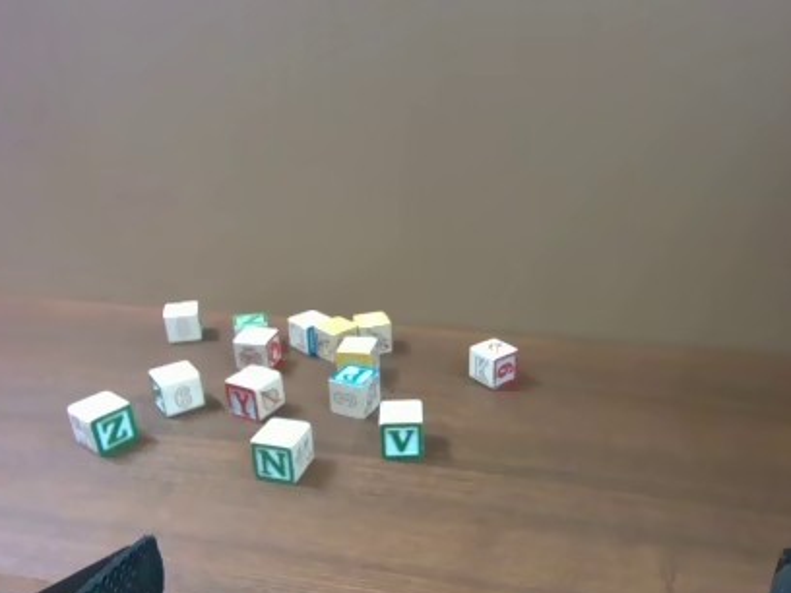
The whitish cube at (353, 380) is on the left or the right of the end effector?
Left
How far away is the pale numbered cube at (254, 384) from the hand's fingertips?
0.414m
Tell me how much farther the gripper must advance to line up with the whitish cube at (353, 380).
0.357m
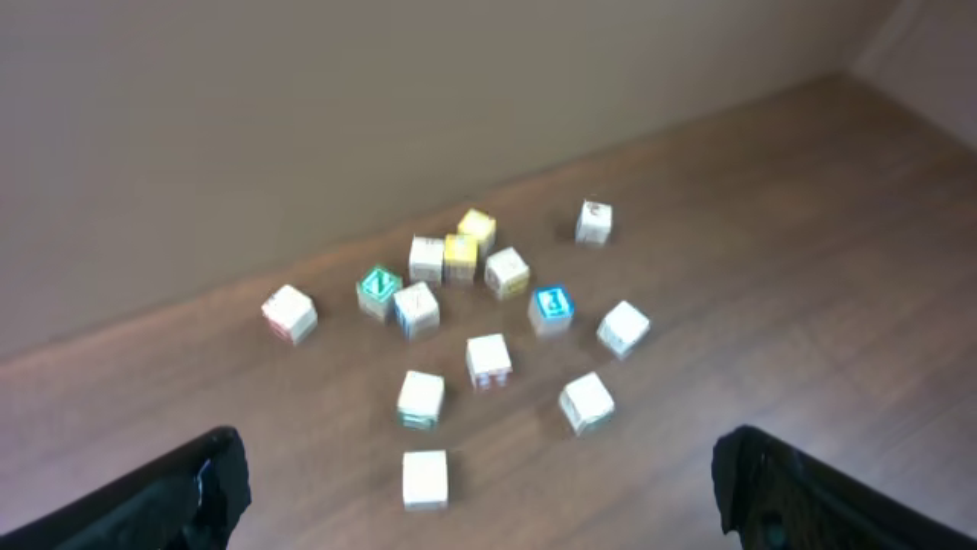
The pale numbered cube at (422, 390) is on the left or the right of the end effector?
Left
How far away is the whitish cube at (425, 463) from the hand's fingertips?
0.278m
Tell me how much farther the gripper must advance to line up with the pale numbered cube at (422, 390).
0.234m
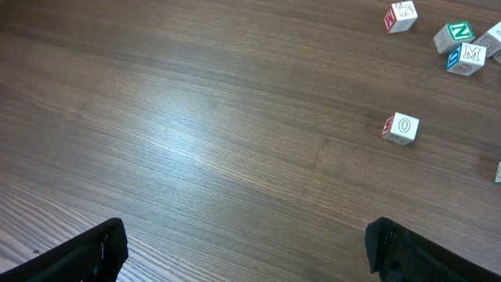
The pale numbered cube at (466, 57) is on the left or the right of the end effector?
Right
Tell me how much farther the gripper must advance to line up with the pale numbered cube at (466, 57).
0.287m
